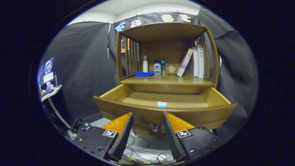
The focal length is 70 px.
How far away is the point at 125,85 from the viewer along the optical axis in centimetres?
43.9

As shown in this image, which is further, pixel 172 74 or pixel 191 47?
pixel 172 74

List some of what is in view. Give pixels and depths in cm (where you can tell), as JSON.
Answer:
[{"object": "little pot", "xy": [171, 69], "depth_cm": 57.2}, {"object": "screen", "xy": [47, 77]}, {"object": "blue cloth", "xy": [144, 73], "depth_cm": 58.9}, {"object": "white pump bottle", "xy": [145, 64], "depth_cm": 65.3}, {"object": "wooden drawer", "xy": [115, 108], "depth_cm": 18.7}, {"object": "dark round knob", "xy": [156, 129]}]

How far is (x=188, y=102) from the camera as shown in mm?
355

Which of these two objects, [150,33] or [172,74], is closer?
[150,33]

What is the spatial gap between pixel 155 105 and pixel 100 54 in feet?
3.74

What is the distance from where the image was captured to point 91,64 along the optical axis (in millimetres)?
755

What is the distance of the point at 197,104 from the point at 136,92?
408 mm

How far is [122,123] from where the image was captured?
0.318ft

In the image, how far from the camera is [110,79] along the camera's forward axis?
108.7 centimetres

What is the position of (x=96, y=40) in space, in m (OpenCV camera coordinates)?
(-0.849, -0.794, 0.730)

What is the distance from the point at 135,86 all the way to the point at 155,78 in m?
0.15

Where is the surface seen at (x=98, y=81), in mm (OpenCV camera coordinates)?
(-753, -42, 888)

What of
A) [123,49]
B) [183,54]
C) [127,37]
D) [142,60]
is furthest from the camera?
[123,49]

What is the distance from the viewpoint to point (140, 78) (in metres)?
0.49

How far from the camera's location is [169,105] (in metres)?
0.36

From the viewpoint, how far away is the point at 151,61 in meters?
0.68

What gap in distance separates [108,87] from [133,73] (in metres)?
0.71
